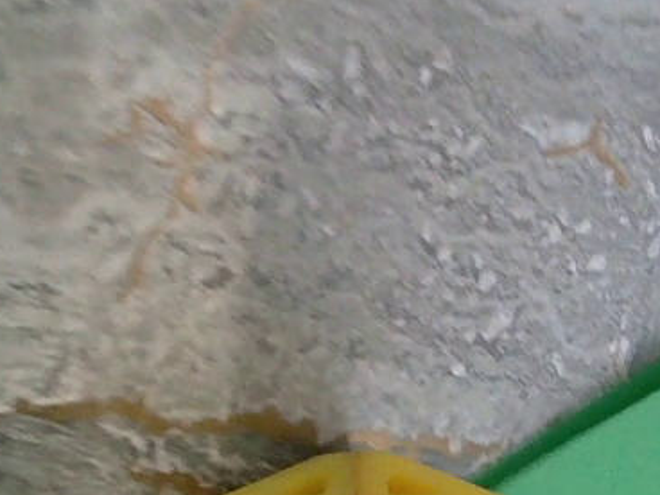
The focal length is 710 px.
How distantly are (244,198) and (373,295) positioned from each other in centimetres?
2.3

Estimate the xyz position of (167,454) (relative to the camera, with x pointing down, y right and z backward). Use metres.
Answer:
(0.023, -0.018, -0.080)

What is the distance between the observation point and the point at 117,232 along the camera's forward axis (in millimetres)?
72

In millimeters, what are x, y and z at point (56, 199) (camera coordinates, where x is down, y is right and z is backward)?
(-5, -26, -68)

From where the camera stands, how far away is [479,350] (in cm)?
10.4

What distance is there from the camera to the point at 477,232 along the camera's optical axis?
9.9 cm

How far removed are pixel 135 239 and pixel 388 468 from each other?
0.131ft

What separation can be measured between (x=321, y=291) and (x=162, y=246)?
21mm

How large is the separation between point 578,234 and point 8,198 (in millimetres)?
82

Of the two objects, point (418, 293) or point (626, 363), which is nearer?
point (418, 293)

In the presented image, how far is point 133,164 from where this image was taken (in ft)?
0.23

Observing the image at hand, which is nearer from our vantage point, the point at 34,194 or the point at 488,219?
the point at 34,194

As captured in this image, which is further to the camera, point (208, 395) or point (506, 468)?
point (506, 468)

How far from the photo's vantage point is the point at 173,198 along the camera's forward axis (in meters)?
0.07

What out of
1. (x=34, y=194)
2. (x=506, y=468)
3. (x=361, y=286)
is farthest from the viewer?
(x=506, y=468)

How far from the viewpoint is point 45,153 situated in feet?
0.22

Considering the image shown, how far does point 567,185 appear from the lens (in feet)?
0.35

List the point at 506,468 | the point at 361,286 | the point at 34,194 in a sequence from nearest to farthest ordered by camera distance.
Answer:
the point at 34,194 → the point at 361,286 → the point at 506,468

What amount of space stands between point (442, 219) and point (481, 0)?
29mm

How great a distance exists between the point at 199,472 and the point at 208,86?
4.4cm

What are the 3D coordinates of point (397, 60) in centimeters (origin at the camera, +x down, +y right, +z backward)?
(-2.3, 0.8, -8.5)

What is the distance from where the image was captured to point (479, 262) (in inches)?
3.94

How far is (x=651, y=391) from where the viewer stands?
0.412ft
